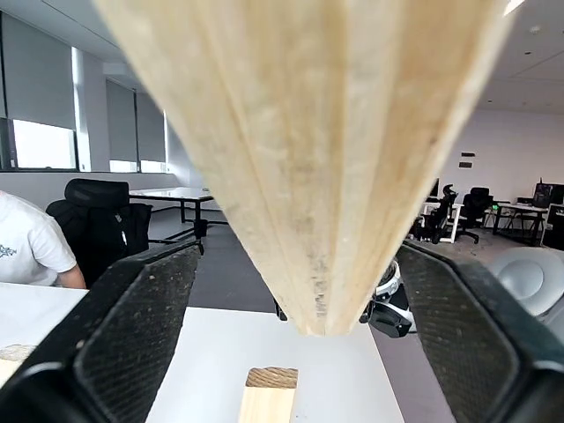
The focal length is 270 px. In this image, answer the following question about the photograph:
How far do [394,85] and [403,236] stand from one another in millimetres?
41

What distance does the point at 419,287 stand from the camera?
0.260ft

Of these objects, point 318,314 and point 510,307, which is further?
point 318,314

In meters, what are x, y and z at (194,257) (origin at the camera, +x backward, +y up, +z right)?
(-0.095, -0.010, -0.034)

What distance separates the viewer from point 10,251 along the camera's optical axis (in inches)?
33.23

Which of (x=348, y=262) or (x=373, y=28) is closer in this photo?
(x=373, y=28)

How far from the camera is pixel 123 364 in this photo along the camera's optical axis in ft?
0.182

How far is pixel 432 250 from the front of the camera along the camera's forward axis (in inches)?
3.12

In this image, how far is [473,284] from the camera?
0.060 metres

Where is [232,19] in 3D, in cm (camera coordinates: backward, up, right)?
(-3.2, 2.5, -0.7)

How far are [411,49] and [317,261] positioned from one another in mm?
52

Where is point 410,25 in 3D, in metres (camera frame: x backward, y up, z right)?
(-0.031, 0.024, 0.014)

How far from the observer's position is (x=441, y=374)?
67 millimetres

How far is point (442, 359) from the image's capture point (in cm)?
6.6

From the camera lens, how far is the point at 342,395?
462 mm

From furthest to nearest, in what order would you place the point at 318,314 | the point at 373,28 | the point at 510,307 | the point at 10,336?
the point at 10,336
the point at 318,314
the point at 510,307
the point at 373,28

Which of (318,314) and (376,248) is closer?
(376,248)

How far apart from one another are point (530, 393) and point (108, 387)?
73 millimetres

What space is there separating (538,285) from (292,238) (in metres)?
0.276

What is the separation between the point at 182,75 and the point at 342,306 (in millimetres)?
84

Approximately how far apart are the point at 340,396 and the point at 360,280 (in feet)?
1.532

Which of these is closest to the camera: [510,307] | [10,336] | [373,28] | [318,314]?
[373,28]

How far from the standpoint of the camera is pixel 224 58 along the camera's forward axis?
0.114ft
